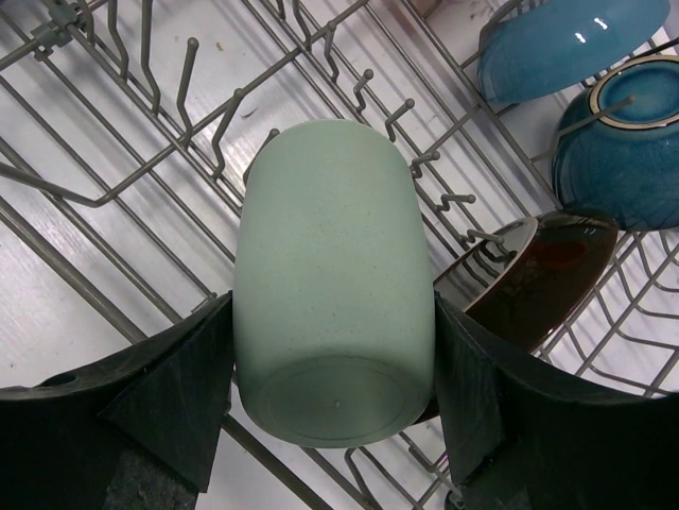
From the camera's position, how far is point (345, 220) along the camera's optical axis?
122 mm

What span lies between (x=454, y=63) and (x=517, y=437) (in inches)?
11.44

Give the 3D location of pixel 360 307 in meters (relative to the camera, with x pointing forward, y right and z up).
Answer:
(0.107, 0.003, -0.014)

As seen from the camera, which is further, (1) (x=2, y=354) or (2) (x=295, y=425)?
(1) (x=2, y=354)

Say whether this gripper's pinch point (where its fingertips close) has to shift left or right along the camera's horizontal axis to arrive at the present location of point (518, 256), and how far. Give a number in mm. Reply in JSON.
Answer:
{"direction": "right", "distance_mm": 80}

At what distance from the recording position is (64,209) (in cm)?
26.8

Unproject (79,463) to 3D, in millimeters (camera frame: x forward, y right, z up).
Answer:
(61, -40, -31)

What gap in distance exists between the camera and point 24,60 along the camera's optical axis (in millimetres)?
264

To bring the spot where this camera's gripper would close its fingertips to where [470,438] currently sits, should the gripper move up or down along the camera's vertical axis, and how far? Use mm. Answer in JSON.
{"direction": "down", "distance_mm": 22}

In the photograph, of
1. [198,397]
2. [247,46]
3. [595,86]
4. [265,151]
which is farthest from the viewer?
[247,46]

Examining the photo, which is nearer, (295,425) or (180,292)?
(295,425)

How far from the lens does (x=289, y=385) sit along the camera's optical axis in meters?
0.11

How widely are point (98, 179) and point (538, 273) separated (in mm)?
270

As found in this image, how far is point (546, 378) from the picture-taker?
0.247 feet

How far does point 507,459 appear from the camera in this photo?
7.2 centimetres

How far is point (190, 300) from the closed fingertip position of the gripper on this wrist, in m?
0.17

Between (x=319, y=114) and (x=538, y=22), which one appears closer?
(x=538, y=22)

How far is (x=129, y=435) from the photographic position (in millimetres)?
71

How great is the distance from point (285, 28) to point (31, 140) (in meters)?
0.18

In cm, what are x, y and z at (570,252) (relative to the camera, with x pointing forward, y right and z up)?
(17.2, 9.3, 0.0)

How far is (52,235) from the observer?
268 mm

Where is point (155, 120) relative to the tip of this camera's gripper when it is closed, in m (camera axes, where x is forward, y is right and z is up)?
(0.096, -0.109, 0.097)

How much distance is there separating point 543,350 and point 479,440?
28.4 centimetres

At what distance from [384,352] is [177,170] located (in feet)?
0.78

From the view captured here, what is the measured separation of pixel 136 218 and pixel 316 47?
0.18m

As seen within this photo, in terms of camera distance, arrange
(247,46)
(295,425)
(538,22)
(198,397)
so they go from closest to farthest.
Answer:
(198,397) → (295,425) → (538,22) → (247,46)

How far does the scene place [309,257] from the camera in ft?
0.38
